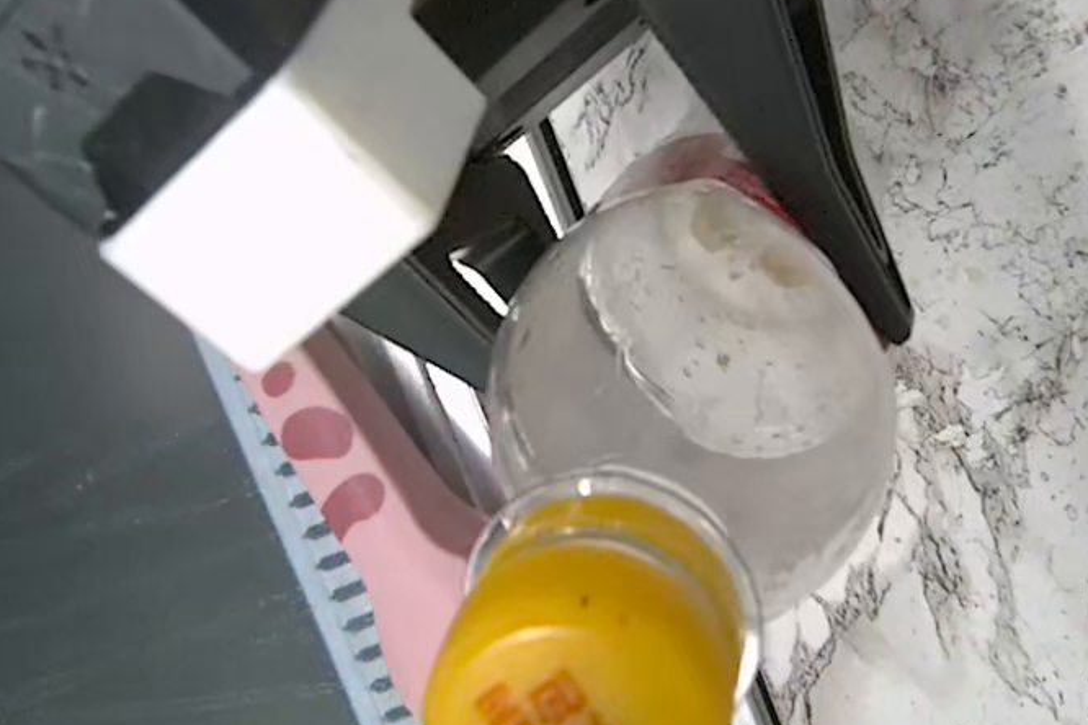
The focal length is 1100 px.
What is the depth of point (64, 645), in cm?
37.1
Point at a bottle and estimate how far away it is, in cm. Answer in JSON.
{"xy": [688, 378], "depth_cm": 15.3}
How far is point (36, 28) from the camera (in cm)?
9.6
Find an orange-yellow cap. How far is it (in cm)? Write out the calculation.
Position in the image: (580, 704)
Opposite edges: (448, 638), (732, 709)
Apparent size = sqrt((732 - 448)^2 + (709 - 638)^2) = 293 px
True size ≈ 2.6 cm
Distance from the camera = focal length * true size / apparent size = 1100 * 2.6 / 293 = 9.8 cm
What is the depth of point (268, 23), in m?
0.100
